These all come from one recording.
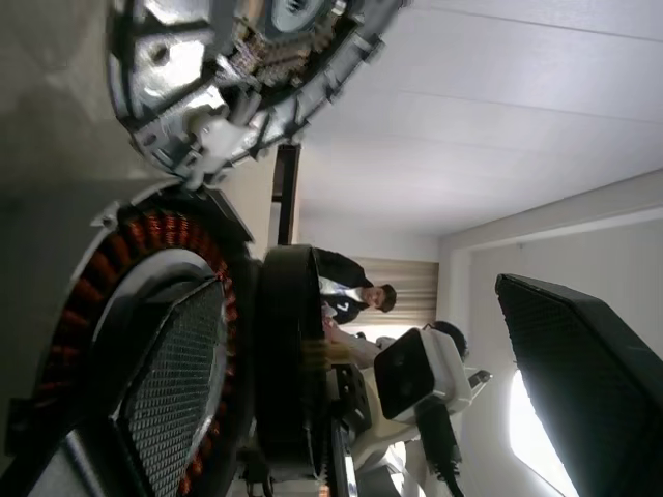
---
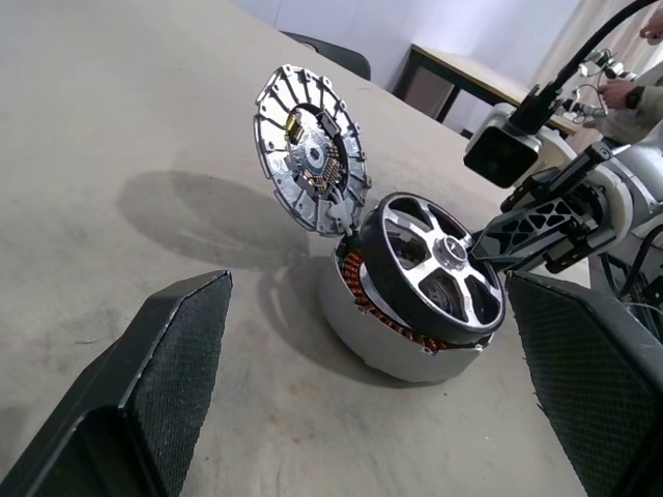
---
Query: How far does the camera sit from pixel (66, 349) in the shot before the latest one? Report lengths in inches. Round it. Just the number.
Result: 3
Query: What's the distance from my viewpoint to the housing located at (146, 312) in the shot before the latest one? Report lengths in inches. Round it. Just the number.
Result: 3
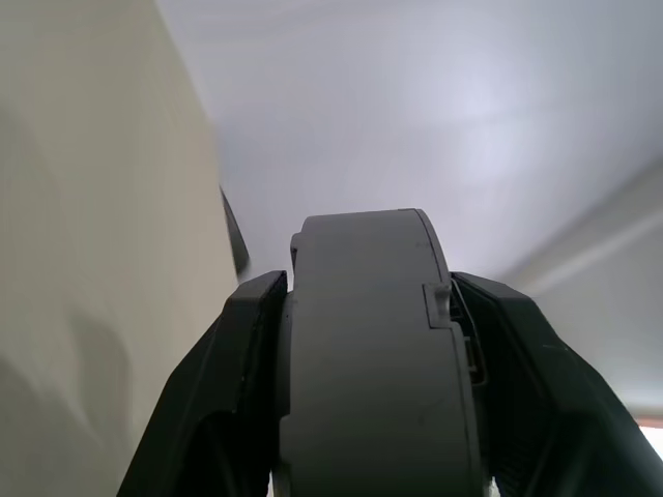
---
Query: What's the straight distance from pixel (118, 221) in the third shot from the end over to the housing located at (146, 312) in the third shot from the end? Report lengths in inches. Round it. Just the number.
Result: 1
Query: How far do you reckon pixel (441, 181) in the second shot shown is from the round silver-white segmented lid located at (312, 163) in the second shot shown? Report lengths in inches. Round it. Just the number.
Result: 11
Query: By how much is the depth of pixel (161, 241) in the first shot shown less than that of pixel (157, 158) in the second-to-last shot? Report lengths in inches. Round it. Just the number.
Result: 6
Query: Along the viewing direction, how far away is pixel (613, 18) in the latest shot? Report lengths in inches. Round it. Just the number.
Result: 31
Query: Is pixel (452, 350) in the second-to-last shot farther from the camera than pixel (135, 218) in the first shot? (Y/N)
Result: Y.
